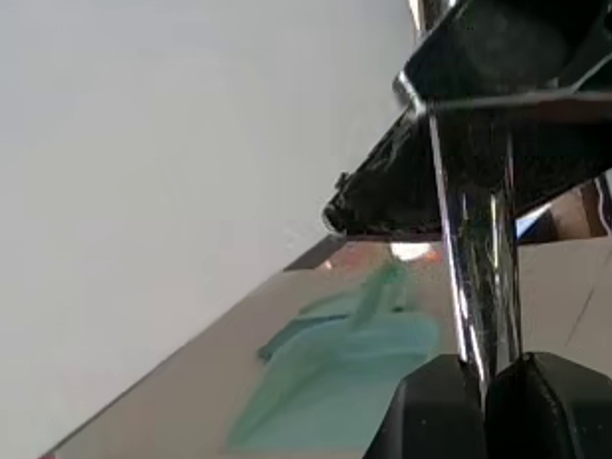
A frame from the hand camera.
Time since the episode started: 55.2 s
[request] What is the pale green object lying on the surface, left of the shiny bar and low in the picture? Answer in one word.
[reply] Dustpan
[request] Camera-to-spot at <466, 238> range?
[reply] 9.7cm
[request] If you stretched a string from the spot at <466, 238> straight to the point at <70, 442>, how long would it be?
[reply] 63.1cm
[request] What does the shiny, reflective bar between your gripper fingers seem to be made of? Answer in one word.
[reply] Metal
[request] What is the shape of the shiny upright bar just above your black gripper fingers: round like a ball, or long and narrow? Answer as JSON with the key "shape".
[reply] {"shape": "long and narrow"}
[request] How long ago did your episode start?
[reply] 55.2 seconds ago
